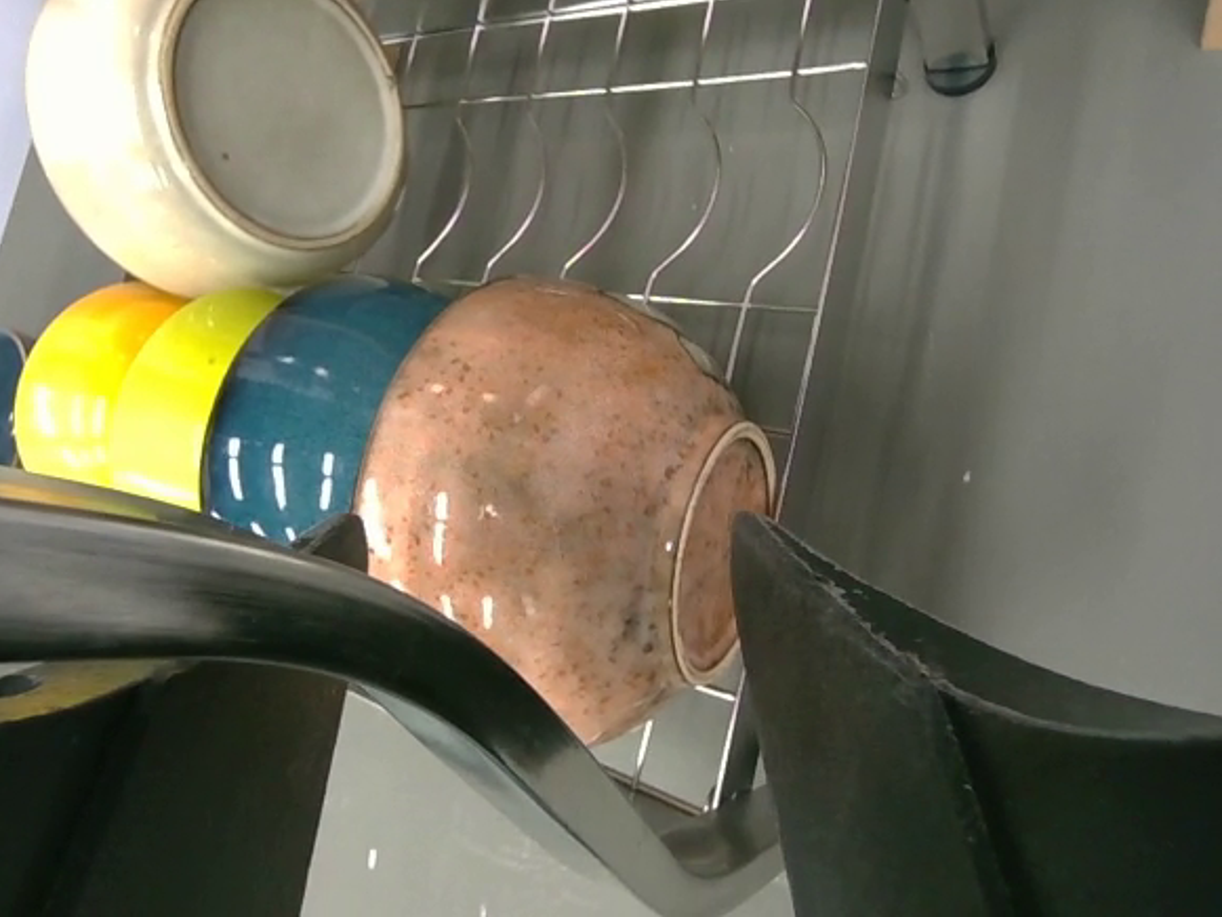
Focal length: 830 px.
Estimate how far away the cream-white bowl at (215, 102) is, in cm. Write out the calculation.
Actual size ≈ 13.2 cm
Edges: (35, 149), (392, 77)
Apparent size = √((392 − 35)² + (149 − 77)²) = 364 px
Distance from the camera = focal length × actual size ÷ apparent size = 830 × 13.2 ÷ 364 = 30.1 cm
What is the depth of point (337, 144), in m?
0.320
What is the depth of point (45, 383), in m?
0.311
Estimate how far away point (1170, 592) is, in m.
0.235
